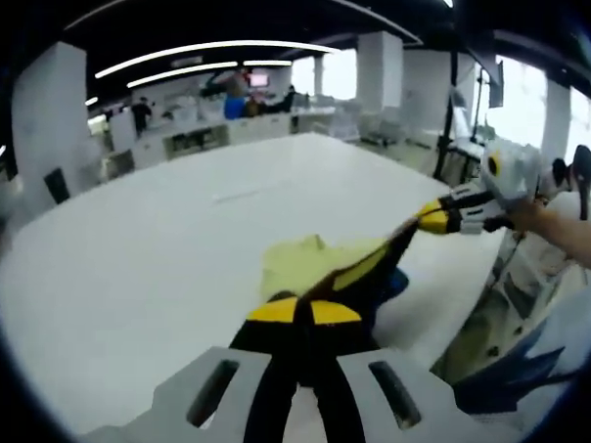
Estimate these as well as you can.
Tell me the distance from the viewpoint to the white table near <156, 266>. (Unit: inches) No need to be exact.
13
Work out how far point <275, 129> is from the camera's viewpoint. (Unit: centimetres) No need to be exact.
238
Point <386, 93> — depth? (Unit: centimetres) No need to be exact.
332
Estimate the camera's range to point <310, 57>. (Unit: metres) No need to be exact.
5.31
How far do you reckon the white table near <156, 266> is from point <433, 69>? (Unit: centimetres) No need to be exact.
549
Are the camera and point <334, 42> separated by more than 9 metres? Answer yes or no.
No
